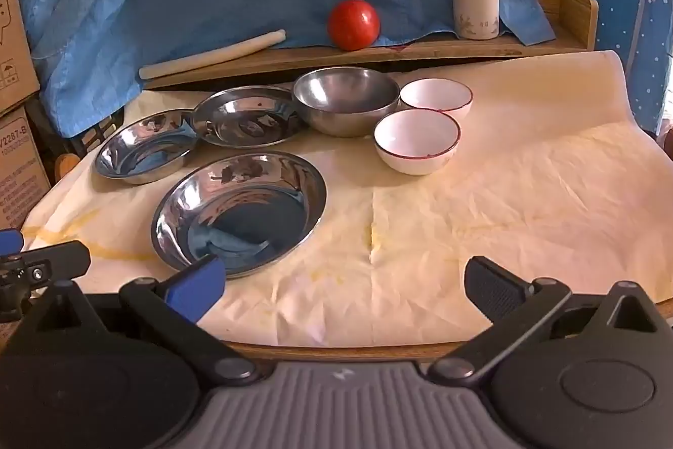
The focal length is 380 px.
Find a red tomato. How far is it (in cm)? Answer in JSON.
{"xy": [352, 26], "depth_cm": 46.2}
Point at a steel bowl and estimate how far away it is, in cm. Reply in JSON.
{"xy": [344, 100], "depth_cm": 46.1}
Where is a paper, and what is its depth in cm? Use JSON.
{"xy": [555, 185], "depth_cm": 32.4}
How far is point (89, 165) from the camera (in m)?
0.422
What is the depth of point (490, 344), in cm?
6.2
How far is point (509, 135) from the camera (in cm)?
40.1
